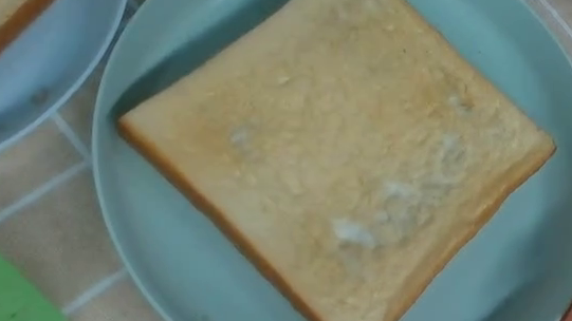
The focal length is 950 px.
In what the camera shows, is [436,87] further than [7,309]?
Yes

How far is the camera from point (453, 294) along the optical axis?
1.119 ft

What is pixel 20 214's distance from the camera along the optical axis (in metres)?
0.333

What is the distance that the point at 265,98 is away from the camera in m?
0.340

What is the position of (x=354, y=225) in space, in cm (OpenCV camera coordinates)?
(2.4, 2.2, 32.8)

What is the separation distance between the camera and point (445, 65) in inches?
14.10

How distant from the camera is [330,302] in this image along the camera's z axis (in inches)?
12.48

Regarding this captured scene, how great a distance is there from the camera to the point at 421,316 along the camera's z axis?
33.6 cm

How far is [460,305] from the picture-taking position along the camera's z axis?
34.0cm

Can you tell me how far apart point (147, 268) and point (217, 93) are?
0.065 m

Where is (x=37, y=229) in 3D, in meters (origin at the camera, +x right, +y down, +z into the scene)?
(-0.082, 0.023, 0.331)

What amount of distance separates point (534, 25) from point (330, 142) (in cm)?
10.1

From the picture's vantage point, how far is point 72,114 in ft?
1.145

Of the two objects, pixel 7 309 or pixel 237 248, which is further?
pixel 237 248

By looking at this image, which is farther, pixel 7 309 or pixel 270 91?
pixel 270 91

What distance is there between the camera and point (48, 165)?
0.341 metres

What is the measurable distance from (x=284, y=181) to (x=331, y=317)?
0.049 m

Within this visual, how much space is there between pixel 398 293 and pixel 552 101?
108mm

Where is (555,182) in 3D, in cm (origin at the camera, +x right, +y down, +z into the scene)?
(10.4, 0.9, 36.2)

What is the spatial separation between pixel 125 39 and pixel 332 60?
7.3 cm

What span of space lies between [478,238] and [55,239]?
5.84 inches
